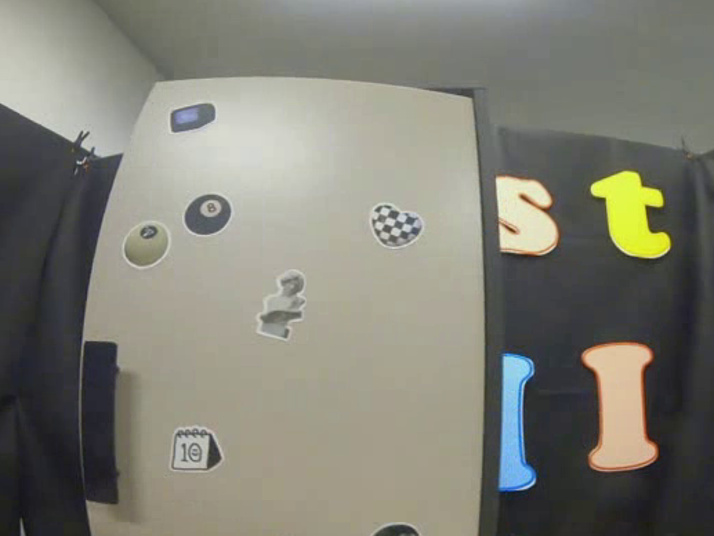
viewer distance to the point at <553, 375> ... 0.818 m.
farther one between the point at <669, 173> and the point at <655, 286> ... The point at <669, 173>.
distance between the point at <659, 296> and the point at <351, 35> ... 1.699 m.
depth reading for the point at <351, 35> ... 1.728 m.
range the point at <655, 286> to the point at <553, 375> ... 0.357 m.
